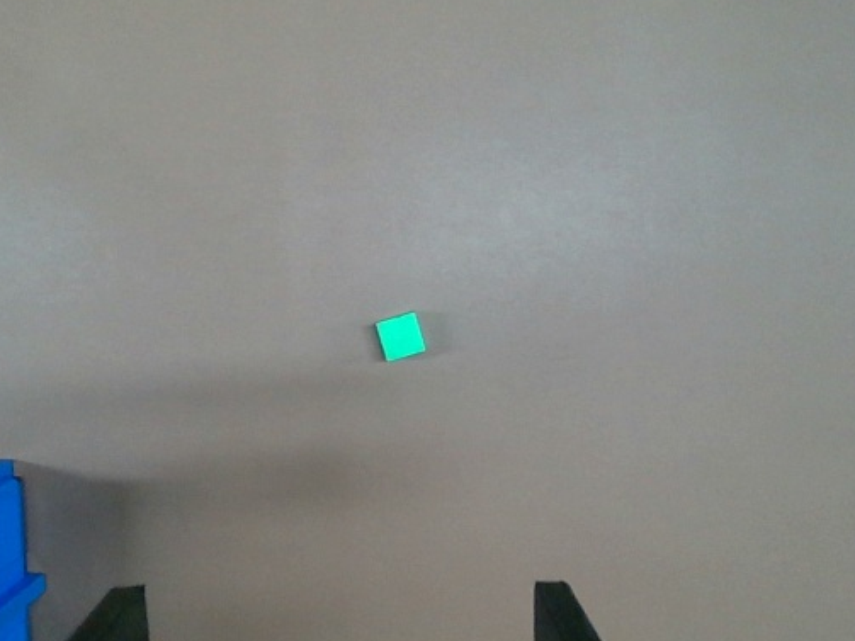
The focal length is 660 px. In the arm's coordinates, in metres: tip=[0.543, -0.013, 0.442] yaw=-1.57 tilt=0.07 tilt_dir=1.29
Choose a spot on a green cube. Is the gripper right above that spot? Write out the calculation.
Green cube: pixel (398, 332)
Going straight down, the gripper lands at: (401, 374)
Gap right in the image ≈ -0.001 m
Gap up in the image ≈ 0.040 m
Image right, in the arm's axes = (cos(yaw), sin(yaw)) = (cos(-1.57), sin(-1.57)) = (0.001, -1.000)
Image up, in the arm's axes = (-sin(yaw), cos(yaw)) = (1.000, 0.001)
Move = gap right × image right + gap up × image up = -0.001 × (0.001, -1.000) + 0.040 × (1.000, 0.001) = (0.040, 0.001) m
New position = tip + move = (0.543, -0.013) + (0.040, 0.001) = (0.583, -0.012) m
Length of the move = √(0.040² + 0.001²) = 0.040 m
Lined up (within 0.02 m)? 0.040 ≥ 0.02, so no
